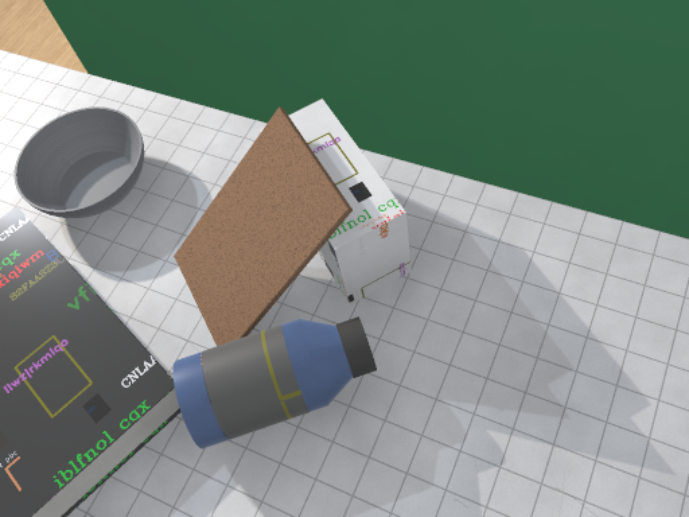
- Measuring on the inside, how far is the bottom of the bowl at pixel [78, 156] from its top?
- Approx. 0.027 m.
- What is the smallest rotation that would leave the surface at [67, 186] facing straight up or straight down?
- Approx. 0 degrees.
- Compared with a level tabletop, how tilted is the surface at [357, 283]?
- Approx. 90 degrees.
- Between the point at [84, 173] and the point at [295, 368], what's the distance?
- Approx. 0.239 m.
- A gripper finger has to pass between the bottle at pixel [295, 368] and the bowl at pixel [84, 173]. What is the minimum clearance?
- Approx. 0.126 m.
